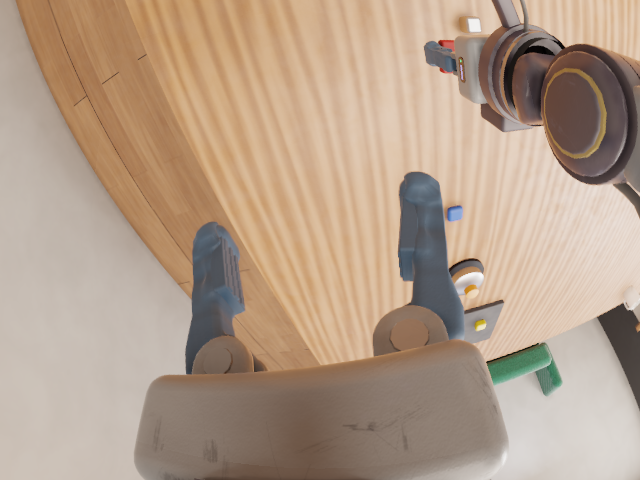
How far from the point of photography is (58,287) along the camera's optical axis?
100.7 cm

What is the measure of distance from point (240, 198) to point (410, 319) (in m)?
0.481

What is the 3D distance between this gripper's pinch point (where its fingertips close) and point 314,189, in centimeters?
38.6

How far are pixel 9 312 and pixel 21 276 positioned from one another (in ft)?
0.587

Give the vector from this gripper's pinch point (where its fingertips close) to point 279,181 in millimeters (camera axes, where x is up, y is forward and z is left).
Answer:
(90, 365, 66)

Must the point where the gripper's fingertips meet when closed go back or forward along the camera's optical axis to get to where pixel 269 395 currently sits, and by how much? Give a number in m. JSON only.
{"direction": "back", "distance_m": 0.077}

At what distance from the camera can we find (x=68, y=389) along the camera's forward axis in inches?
34.75

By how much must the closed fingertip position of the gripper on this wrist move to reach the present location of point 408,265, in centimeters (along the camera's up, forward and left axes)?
(-1.8, -3.4, -3.1)

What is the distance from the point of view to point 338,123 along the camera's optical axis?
0.422m

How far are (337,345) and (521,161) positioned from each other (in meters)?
0.722

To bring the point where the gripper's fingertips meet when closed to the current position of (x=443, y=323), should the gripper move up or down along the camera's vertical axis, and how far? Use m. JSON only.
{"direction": "down", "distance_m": 0.030}

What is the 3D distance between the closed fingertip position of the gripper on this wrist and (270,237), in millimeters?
458

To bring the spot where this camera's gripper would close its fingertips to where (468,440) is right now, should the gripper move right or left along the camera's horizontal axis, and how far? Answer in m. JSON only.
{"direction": "right", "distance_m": 0.025}

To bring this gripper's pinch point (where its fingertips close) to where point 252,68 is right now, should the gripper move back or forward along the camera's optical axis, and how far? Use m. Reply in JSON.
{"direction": "forward", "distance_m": 0.236}

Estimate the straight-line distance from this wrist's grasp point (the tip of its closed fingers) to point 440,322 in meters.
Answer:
0.074

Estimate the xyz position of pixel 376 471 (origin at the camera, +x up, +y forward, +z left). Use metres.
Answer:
(-0.033, 0.032, -0.008)

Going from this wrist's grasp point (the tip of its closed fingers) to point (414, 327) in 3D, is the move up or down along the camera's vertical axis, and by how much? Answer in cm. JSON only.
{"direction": "down", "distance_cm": 3.1}

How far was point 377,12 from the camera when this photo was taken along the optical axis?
1.010 ft

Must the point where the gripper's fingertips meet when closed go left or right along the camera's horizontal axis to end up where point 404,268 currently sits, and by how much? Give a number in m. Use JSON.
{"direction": "right", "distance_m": 0.030}

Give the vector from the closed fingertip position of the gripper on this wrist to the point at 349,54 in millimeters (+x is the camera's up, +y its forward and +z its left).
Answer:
(251, 228, -45)
